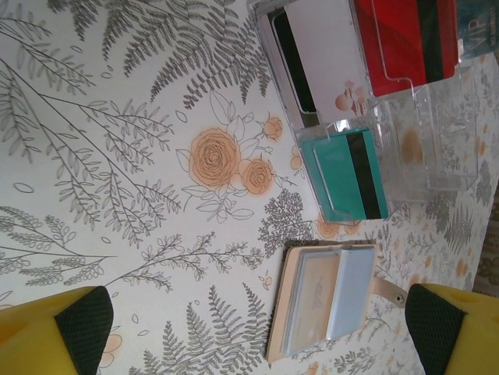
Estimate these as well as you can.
Input: Relative to the gripper in the camera image, which side does the white card @ (324, 55) leave unoccupied, right or left?
A. left B. right
Output: A.
Input: Turning the photo 90 degrees so its left edge becomes the bottom, would the white card @ (324, 55) be below or above the gripper?
A. below B. above
Output: B.
Input: If a pan meant to centre the teal card @ (343, 176) went the right way but far too far, which edge of the view would the teal card @ (343, 176) drift toward, right or left?
A. right B. left
Output: B.
Input: To line up the gripper with the teal card @ (343, 176), which way, right or left, should the gripper be moved in the camera's view?
A. left B. right
Output: B.
